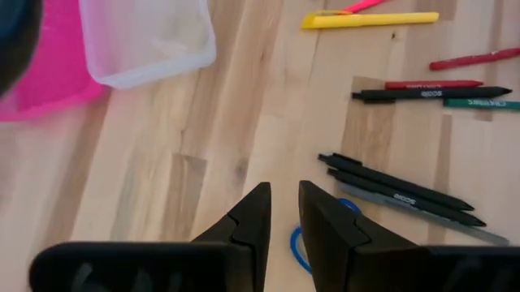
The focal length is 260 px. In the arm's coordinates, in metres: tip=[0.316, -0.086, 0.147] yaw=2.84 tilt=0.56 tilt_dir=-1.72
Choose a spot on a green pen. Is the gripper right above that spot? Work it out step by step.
Green pen: at (461, 104)
Spot straight below the gripper: (287, 200)
Offset right in the picture ≈ 0.168 m
Offset up in the picture ≈ 0.089 m
Picture right, in the arm's axes = (cos(yaw), sin(yaw)) = (cos(2.84), sin(2.84)) = (-0.955, 0.297)
Picture up, in the arm's axes = (-sin(yaw), cos(yaw)) = (-0.297, -0.955)
Move = offset right × picture right + offset up × picture up = 0.168 × (-0.955, 0.297) + 0.089 × (-0.297, -0.955) = (-0.187, -0.035) m
Goal = tip + move = (0.316, -0.086) + (-0.187, -0.035) = (0.129, -0.121) m
Distance to move = √((-0.187)² + (-0.035)²) = 0.190 m
Lined up (within 0.02 m)? 0.190 ≥ 0.02, so no
